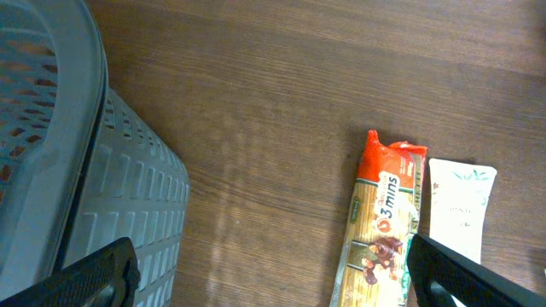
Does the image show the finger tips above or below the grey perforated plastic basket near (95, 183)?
The finger tips appear below the grey perforated plastic basket near (95, 183) in the image.
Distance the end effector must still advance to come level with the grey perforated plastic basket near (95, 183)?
6 cm or so.
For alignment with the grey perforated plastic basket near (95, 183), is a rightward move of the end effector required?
nope
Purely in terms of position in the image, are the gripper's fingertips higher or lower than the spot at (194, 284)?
The gripper's fingertips are higher in the image.
